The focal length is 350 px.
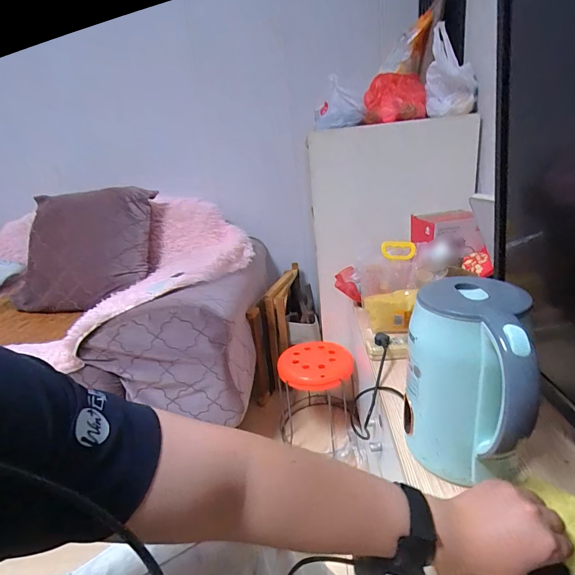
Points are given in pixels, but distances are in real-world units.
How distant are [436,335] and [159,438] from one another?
33.4 centimetres

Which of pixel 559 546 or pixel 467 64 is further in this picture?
pixel 467 64

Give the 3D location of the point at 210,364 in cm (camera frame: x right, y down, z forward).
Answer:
(-21.6, 21.5, 98.1)

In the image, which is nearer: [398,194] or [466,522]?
[466,522]

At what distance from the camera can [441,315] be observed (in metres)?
0.420

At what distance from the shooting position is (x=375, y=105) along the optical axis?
1.138 m

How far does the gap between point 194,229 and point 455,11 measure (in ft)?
4.063

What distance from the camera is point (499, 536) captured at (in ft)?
1.094

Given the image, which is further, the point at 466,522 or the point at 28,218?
the point at 28,218

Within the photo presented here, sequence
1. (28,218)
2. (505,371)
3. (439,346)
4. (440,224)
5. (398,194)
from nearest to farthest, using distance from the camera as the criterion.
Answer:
1. (505,371)
2. (439,346)
3. (440,224)
4. (398,194)
5. (28,218)

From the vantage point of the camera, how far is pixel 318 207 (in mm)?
1611

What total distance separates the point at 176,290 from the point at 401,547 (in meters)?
0.876

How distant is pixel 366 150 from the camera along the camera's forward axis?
3.932 ft

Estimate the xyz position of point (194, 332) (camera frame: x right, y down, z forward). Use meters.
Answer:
(-0.254, 0.121, 0.958)

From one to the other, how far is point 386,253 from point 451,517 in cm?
60.8

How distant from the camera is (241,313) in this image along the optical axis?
1132 mm

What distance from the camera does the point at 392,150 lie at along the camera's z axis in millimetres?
1166

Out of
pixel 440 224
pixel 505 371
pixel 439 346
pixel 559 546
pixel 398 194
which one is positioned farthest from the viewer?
pixel 398 194

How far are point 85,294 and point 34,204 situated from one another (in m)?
0.814

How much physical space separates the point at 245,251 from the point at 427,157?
29.39 inches

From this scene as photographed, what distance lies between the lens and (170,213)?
1.757 meters

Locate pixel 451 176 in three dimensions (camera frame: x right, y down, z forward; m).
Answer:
(0.580, -0.394, 1.246)

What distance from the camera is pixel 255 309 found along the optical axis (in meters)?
1.320
